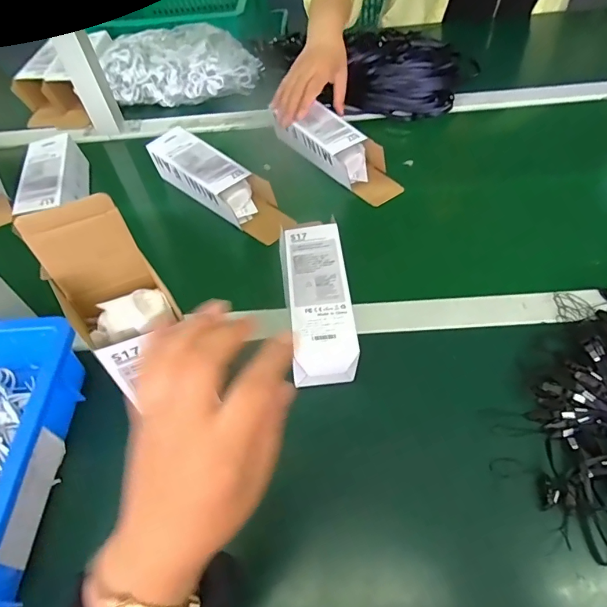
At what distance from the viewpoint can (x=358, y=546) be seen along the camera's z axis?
51.8 cm

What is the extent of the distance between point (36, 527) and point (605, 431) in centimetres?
52.1

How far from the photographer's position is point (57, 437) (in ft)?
1.362

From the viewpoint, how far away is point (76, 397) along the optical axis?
1.459 ft

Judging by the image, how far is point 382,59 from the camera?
81.4 cm

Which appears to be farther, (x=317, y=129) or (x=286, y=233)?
(x=317, y=129)

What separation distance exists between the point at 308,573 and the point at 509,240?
538mm

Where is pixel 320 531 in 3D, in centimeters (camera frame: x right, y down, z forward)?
(2.0, 26.7, 51.3)

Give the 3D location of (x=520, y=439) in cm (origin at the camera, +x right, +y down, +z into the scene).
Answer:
(20.5, 12.8, 41.2)

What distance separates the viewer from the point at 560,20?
3.508ft

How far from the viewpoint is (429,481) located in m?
0.537

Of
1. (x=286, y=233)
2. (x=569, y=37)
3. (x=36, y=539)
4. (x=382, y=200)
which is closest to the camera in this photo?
(x=36, y=539)

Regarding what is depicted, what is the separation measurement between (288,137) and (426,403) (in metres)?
0.457

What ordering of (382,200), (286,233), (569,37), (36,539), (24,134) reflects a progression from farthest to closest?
(569,37)
(24,134)
(382,200)
(286,233)
(36,539)

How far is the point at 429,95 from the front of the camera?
75.7cm

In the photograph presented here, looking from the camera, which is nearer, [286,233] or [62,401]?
[62,401]

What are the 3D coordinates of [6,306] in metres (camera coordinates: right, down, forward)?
(-0.313, 0.003, 0.461)

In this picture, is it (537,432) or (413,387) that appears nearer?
(537,432)

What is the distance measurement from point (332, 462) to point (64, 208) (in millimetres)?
413

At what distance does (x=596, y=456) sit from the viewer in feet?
1.286

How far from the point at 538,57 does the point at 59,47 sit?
113.6 centimetres

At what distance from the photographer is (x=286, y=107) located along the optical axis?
0.670 m

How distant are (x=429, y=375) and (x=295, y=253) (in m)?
0.228
